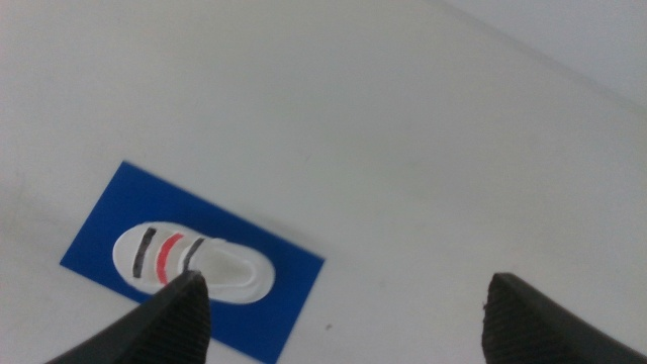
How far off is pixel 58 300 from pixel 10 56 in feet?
0.729

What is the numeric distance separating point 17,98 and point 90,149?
0.258 ft

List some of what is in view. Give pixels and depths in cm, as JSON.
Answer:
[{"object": "shoe", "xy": [187, 261], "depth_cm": 37.3}, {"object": "mat", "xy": [293, 278], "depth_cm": 41.5}]

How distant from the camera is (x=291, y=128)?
442mm

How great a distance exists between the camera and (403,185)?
1.491ft

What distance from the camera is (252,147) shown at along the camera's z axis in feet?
1.416

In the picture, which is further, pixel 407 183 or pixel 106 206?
pixel 407 183

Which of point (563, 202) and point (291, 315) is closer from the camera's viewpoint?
point (291, 315)

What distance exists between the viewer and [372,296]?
423 mm

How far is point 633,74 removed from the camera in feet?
1.529

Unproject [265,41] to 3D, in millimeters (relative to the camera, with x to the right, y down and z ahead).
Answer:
(-57, -135, 446)

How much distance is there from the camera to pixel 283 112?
0.441 meters

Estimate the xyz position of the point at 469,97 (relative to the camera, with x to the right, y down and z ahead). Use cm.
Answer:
(15.5, -8.9, 48.8)

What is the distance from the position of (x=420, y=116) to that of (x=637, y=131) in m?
0.248

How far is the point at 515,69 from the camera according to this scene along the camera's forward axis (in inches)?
19.84

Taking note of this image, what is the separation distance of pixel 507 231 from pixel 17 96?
18.65 inches

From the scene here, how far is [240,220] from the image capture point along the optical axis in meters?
0.418
